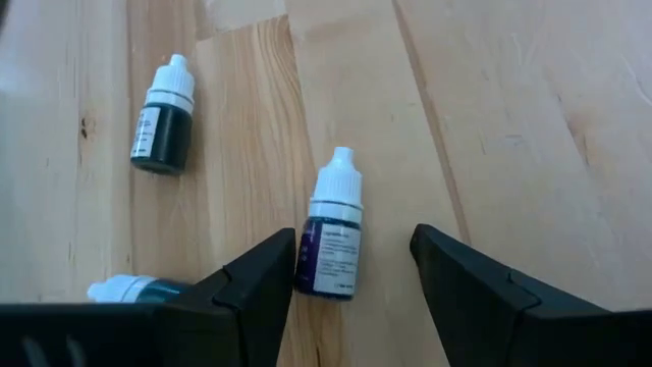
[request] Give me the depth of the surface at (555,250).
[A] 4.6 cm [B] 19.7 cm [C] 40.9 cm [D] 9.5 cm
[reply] D
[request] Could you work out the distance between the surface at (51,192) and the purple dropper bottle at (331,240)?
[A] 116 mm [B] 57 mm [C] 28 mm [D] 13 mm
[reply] A
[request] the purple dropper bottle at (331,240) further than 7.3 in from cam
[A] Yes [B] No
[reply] B
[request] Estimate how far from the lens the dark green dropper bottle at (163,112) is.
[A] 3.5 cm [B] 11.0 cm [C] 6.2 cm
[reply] B
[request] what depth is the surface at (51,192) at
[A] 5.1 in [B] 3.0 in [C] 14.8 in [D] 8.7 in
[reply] A
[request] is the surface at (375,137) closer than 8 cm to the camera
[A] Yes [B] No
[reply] B
